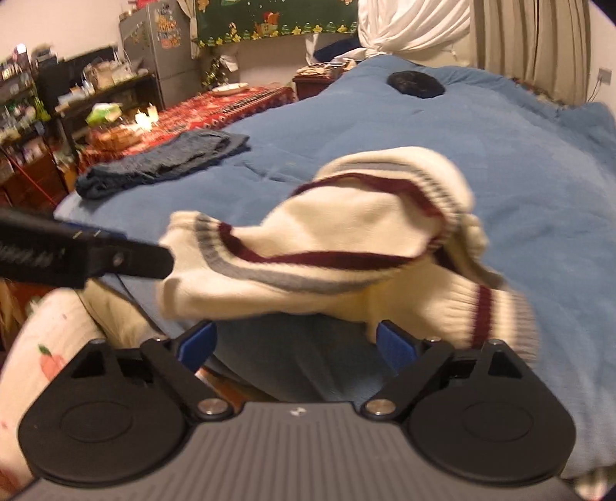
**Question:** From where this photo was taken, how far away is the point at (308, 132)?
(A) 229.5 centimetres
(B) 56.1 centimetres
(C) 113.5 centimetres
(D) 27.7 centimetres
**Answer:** (B)

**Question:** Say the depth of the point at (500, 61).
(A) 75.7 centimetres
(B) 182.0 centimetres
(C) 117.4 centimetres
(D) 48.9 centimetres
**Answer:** (C)

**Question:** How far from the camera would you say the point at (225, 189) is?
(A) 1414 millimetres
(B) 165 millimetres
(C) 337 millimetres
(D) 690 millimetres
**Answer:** (C)

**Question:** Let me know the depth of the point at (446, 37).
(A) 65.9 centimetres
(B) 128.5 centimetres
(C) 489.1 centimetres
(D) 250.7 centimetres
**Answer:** (B)

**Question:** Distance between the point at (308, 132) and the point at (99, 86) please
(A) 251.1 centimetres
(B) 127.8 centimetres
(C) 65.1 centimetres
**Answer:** (A)

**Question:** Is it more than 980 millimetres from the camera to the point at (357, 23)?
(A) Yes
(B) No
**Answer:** (A)

